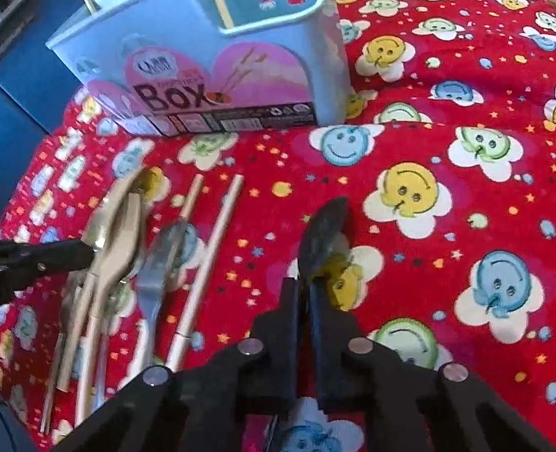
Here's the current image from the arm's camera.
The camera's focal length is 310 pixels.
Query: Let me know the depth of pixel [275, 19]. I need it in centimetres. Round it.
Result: 11 centimetres.
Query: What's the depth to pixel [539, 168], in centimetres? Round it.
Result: 11 centimetres.
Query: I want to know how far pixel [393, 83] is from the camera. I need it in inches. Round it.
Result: 7 inches.
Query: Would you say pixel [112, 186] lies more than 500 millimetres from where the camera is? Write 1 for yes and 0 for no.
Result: 0
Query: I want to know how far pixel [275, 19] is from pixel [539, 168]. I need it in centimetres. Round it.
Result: 15 centimetres.
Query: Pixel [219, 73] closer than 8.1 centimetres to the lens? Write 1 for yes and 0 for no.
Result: 0
